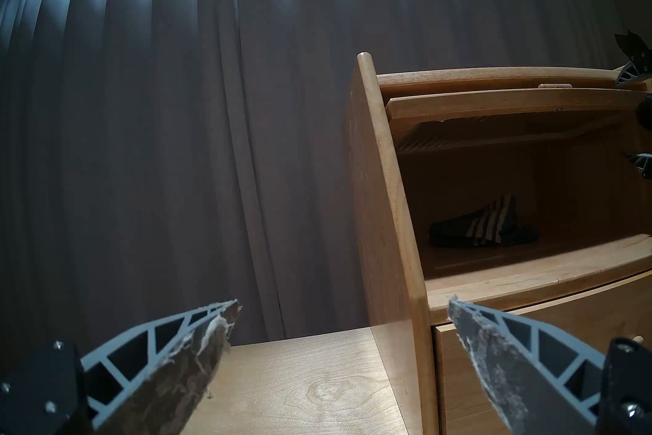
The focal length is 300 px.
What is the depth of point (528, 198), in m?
0.61
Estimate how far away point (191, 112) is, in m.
1.02
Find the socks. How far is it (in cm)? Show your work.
Position in the image: (482, 229)
Opposite edges: (429, 227), (517, 219)
Apparent size = √((517 - 429)² + (227 - 219)²) = 88 px
Real size ≈ 11.9 cm
Depth = focal length × real size / apparent size = 300 × 11.9 / 88 = 40.6 cm
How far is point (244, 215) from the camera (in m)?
1.02
